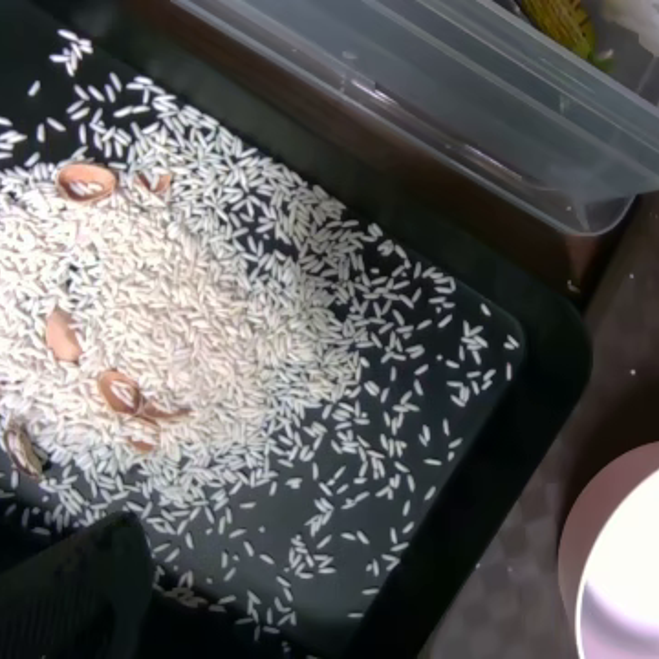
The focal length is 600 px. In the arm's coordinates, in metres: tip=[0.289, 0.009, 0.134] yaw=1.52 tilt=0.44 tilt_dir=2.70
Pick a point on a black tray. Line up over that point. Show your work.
Black tray: pixel (507, 447)
Spot straight below the gripper: (342, 397)
Gap right in the picture: about 0.064 m
Gap up in the picture: about -0.019 m
Picture right, in the arm's axes = (cos(yaw), sin(yaw)) = (cos(1.52), sin(1.52)) = (0.051, 0.999)
Picture up, in the arm's axes = (-sin(yaw), cos(yaw)) = (-0.999, 0.051)
Move = gap right * picture right + gap up * picture up = 0.064 * (0.051, 0.999) + (-0.019) * (-0.999, 0.051) = (0.022, 0.063) m
Target = tip + move = (0.289, 0.009) + (0.022, 0.063) = (0.311, 0.072) m
Length of the move = sqrt(0.022^2 + 0.063^2) = 0.067 m
Lined up before moving (within 0.02 m)? 0.067 >= 0.02, so no
